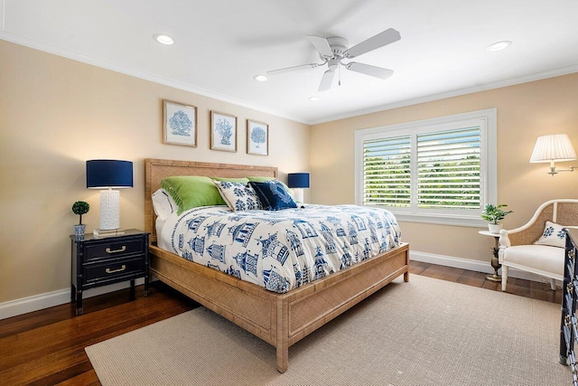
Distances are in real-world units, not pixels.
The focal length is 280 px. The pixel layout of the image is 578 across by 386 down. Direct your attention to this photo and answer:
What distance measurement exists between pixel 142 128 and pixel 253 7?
198cm

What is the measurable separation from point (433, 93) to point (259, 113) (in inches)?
105

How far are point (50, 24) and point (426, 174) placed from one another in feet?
15.1

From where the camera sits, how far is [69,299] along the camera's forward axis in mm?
2742

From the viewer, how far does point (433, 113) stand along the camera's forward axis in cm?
409

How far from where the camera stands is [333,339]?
6.75 feet

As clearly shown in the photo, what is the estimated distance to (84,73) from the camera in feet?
9.23

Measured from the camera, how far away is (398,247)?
310 centimetres

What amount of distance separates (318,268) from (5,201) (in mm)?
2760

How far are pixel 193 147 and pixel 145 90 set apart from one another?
2.83 feet

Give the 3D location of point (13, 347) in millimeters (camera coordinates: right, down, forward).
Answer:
(-1944, 1092, 1945)

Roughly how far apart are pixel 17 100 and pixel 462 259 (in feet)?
17.5

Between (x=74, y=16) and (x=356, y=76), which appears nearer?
(x=74, y=16)

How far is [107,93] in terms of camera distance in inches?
117

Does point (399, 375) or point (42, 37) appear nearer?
point (399, 375)

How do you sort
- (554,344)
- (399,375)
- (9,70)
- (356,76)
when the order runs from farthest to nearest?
(356,76)
(9,70)
(554,344)
(399,375)

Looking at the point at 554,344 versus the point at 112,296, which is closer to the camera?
the point at 554,344

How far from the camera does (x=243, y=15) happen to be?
217 centimetres

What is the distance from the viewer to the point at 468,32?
241cm

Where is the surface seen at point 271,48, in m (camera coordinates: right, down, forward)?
(-0.17, -1.41, 2.68)

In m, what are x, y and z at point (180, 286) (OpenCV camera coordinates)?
(-1.04, 0.89, 2.64)

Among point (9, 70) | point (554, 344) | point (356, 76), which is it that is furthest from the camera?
point (356, 76)

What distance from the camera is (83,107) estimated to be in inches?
111
